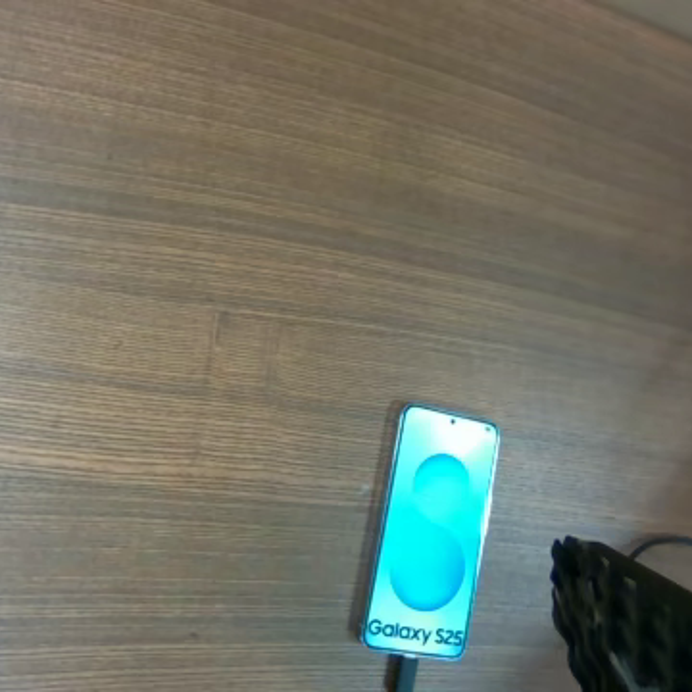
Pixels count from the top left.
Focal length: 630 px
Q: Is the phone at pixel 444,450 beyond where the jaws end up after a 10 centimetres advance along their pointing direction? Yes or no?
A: yes
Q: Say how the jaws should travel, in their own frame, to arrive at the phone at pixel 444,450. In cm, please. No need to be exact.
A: 10 centimetres right; 16 centimetres down; 25 centimetres forward.
